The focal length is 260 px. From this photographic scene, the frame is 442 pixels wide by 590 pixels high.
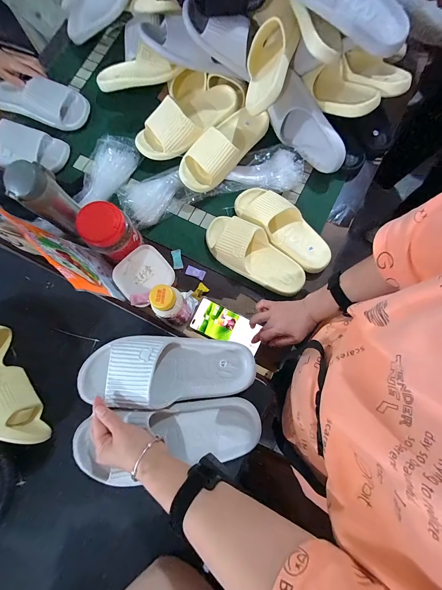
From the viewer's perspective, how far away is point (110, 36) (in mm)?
717

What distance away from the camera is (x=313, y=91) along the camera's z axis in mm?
567

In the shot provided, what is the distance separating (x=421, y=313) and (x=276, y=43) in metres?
0.703

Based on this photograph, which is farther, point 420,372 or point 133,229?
point 133,229

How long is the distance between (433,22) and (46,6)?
3.735ft

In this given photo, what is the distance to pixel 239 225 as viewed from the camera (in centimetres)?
56.8

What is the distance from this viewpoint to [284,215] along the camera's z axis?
1.912ft

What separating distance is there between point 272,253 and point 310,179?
21.4cm

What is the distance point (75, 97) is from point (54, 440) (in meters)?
0.798

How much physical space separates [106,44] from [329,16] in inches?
24.39

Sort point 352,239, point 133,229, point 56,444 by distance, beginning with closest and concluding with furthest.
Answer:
1. point 56,444
2. point 133,229
3. point 352,239

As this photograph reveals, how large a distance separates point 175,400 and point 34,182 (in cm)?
42.0

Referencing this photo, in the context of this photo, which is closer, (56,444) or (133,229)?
(56,444)

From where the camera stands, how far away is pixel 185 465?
12.98 inches

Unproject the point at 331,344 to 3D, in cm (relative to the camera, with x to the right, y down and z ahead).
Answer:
(15.8, 7.1, 36.4)

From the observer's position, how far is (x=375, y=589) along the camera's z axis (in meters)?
0.175

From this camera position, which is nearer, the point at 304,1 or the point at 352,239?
the point at 304,1

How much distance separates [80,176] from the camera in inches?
25.54

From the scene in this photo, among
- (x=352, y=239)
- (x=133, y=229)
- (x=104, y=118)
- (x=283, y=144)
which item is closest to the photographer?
(x=133, y=229)

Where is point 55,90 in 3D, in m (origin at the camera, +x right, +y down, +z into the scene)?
(-0.415, -0.513, 0.642)

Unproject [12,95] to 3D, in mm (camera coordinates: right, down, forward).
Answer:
(-553, -527, 678)

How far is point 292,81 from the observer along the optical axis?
55.9cm

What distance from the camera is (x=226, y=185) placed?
2.018 feet
